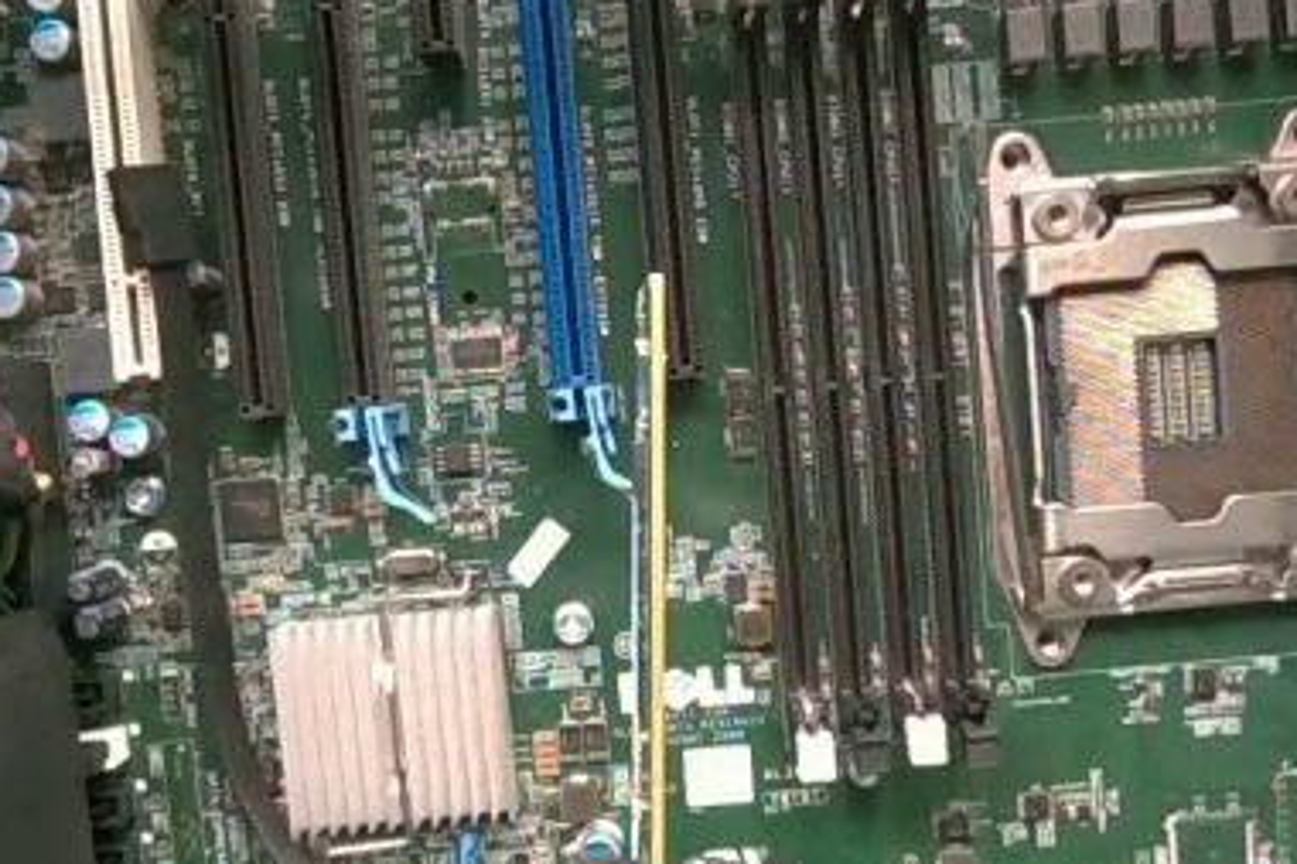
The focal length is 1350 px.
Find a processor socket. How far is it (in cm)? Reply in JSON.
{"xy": [1182, 418], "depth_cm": 25.7}
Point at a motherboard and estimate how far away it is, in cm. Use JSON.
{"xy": [854, 411], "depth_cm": 25.9}
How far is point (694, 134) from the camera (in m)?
0.259
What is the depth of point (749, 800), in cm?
26.6
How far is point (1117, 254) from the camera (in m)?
0.253
